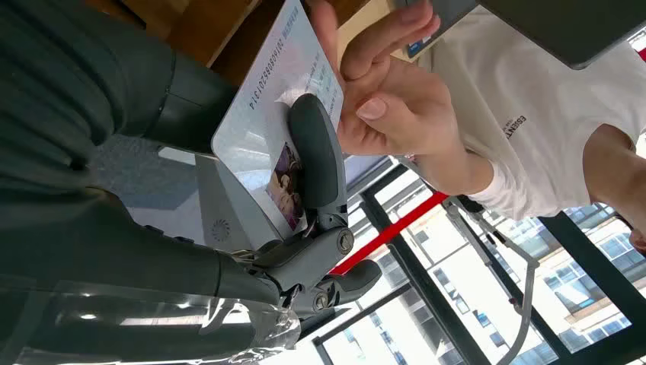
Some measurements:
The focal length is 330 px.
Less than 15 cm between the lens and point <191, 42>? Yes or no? No
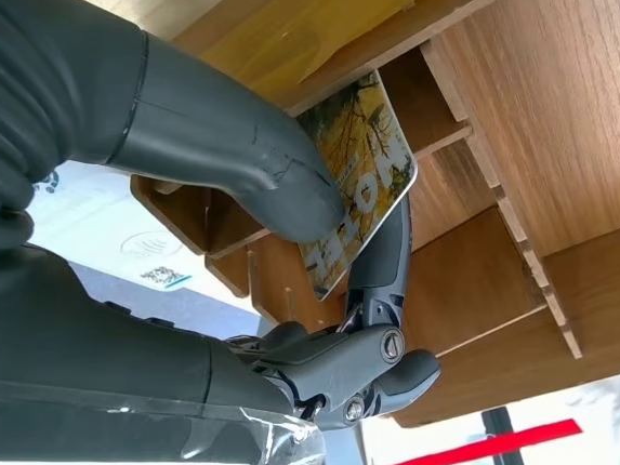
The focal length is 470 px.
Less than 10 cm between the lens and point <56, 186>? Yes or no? No
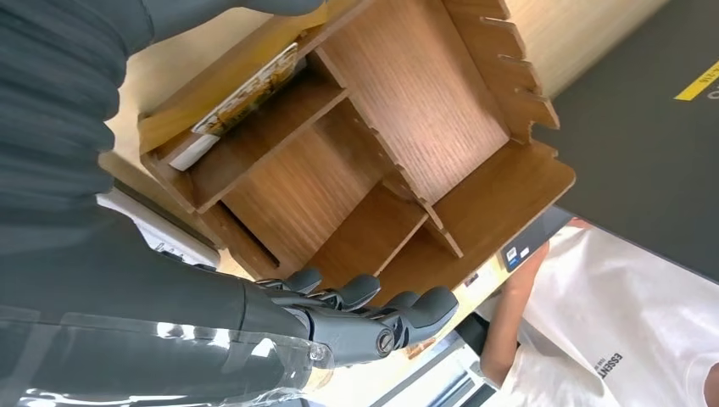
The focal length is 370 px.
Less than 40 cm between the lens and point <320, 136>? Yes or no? Yes
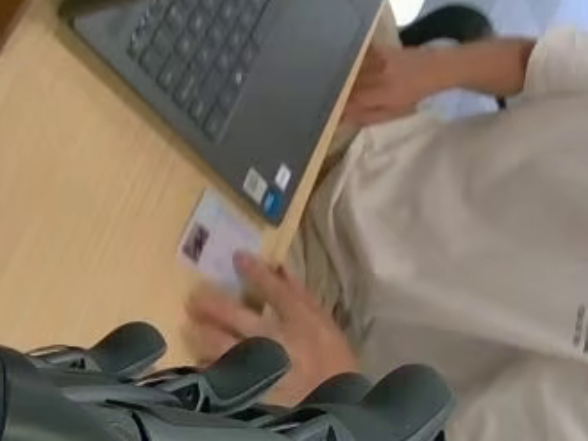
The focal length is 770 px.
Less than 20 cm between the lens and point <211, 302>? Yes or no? No
